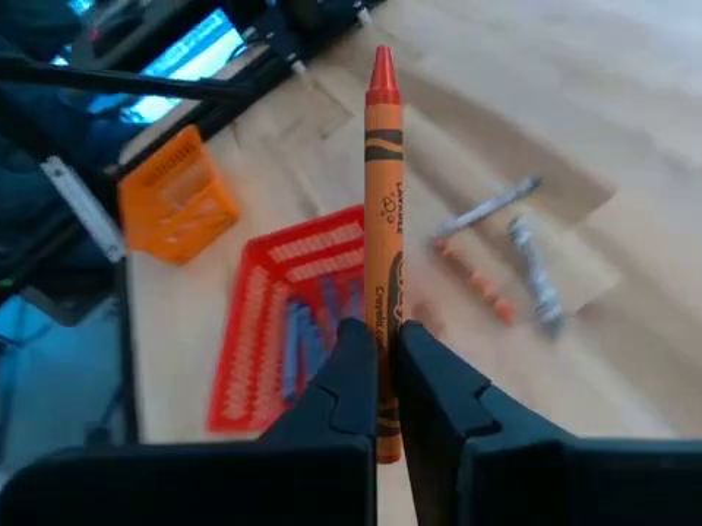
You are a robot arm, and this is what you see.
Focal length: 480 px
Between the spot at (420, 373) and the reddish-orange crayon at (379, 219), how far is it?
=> 0.034 m
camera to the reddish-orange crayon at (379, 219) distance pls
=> 0.098 m
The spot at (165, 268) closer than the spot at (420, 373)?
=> No
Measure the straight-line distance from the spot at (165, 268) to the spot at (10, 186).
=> 0.851 m
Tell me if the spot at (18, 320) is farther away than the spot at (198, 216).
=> Yes
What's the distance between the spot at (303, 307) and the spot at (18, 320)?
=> 2.697 m
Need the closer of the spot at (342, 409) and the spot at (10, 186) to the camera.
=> The spot at (342, 409)
